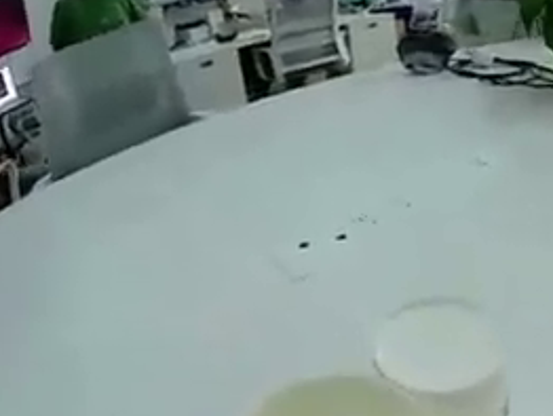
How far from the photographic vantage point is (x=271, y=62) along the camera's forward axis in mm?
2748

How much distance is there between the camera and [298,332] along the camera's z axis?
11.80 inches

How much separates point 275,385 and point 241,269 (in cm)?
13.9

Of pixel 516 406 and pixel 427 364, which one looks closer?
pixel 427 364

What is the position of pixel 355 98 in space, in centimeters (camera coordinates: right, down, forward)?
(14.2, -20.8, 81.7)

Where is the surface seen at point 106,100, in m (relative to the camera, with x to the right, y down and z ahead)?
(-0.523, -0.316, 1.243)

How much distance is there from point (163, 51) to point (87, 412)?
1182mm

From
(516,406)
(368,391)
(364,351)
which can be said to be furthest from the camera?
(364,351)

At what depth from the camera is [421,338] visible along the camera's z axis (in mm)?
160

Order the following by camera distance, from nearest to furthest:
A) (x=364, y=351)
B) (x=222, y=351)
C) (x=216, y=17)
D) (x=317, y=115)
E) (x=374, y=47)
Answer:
(x=364, y=351) → (x=222, y=351) → (x=317, y=115) → (x=374, y=47) → (x=216, y=17)

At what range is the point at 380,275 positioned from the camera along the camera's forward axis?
0.332 meters

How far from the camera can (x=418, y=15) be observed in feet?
16.093

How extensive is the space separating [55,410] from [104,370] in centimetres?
5.3

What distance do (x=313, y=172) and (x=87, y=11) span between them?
5.967ft

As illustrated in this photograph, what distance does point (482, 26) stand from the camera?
4.181 ft

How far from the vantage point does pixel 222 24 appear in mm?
3386

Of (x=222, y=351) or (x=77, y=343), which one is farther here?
(x=77, y=343)

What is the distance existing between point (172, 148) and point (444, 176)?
0.500 meters

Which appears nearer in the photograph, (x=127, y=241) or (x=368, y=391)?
(x=368, y=391)

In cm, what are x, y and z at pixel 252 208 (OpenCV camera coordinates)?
(-2.7, 0.0, 48.9)

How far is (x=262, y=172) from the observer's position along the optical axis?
0.577 metres

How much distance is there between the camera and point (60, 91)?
3.905 ft

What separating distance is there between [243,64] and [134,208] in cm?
244.5
